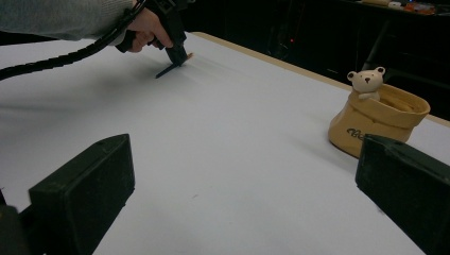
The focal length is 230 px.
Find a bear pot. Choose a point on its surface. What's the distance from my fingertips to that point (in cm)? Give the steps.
Where the fingertips would meet: at (242, 140), depth ≈ 11.2 cm
Bear pot: at (380, 120), depth ≈ 24.8 cm
Ahead = object depth − fingertip depth = 24.8 − 11.2 = 13.6 cm
Right of the fingertips ≈ 16.0 cm
Down from the fingertips ≈ -1.4 cm
Straight-line distance = √(ahead² + right² + down²) = √(13.6² + 16.0² + (-1.4)²) = 21.0 cm
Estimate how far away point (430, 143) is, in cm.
32.6
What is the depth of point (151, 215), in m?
0.197
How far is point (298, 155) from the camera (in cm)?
28.0
